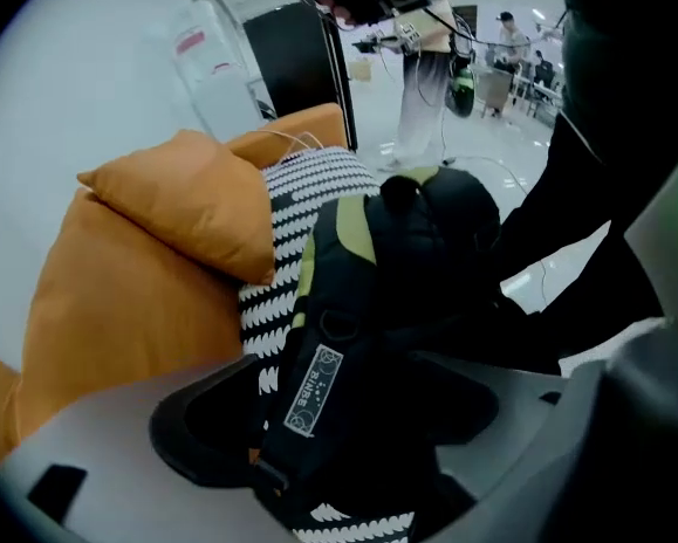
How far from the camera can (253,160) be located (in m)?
0.591

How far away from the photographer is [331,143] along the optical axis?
62.7 cm

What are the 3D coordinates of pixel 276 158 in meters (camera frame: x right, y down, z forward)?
(-0.251, -0.458, 0.621)

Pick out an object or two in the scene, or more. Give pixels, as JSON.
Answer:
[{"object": "black webbing strap", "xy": [314, 379]}]

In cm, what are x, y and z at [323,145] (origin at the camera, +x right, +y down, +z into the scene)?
(-6.2, -51.3, 62.7)

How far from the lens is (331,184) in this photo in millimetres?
538

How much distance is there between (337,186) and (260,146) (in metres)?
0.358

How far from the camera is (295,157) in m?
0.634

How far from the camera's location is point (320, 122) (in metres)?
0.538

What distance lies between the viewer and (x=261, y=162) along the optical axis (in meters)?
0.609

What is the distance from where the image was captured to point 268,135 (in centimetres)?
52.9

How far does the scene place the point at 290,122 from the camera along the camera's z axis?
0.524m

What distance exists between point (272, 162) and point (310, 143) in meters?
0.174
